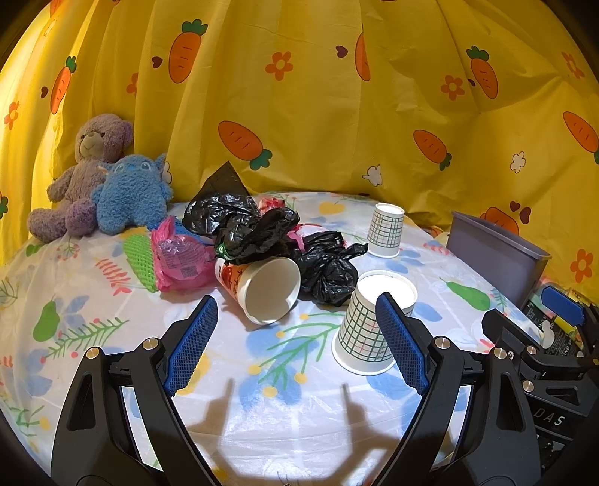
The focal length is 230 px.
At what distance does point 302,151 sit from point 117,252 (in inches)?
18.28

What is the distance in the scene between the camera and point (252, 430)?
0.389 ft

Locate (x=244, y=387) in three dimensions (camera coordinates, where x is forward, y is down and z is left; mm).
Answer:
(151, 121, 42)

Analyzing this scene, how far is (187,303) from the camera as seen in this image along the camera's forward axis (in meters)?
0.235

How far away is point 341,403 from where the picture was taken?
144 mm

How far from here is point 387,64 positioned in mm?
479

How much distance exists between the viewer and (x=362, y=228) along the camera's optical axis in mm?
445

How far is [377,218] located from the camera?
1.160 feet

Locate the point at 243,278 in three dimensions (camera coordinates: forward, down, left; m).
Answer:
(0.199, 0.036, 0.047)

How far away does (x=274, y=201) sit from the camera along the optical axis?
0.322 metres

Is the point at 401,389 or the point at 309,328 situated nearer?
the point at 401,389

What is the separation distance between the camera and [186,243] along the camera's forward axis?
21.2 centimetres

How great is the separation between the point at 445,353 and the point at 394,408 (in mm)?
125

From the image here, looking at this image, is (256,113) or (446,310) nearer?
(446,310)

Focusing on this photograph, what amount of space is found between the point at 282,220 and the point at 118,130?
592mm

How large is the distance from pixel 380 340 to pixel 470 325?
0.171 m

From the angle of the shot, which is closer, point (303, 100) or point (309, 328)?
point (309, 328)

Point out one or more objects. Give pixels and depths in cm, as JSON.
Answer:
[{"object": "yellow carrot-print curtain", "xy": [337, 111], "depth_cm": 45.5}, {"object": "flowered tablecloth", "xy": [284, 396], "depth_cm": 14.8}, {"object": "tipped paper cup", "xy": [261, 288], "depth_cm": 20.5}, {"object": "pink wrapper", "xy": [179, 257], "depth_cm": 20.5}]
